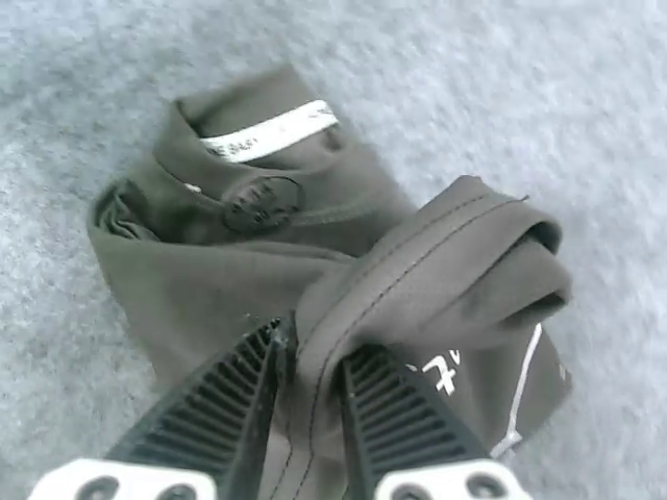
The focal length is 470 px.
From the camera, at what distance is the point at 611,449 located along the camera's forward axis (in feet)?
0.722

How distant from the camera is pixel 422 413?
0.093 meters

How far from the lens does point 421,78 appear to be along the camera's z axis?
203 mm

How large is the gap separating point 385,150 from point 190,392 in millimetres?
138

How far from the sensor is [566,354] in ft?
0.708

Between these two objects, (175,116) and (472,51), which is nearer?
(175,116)

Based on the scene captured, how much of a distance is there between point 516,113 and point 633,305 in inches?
4.13

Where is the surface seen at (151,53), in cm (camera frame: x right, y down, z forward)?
(-7.7, -7.8, 18.8)

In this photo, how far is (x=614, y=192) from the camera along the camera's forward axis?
21.7 cm

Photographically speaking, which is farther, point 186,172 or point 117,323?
point 117,323

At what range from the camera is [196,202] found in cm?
16.9

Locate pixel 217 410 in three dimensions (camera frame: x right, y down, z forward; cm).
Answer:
(-2.5, 3.1, 9.2)

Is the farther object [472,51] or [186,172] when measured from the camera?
[472,51]

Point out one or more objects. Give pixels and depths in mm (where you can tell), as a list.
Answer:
- white neck label (269,134): 170 mm
- olive shirt (418,288)

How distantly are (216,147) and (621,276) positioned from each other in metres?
0.188

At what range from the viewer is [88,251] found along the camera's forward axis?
0.617 ft

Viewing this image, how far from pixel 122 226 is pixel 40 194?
4.7 centimetres

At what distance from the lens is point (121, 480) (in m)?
0.070
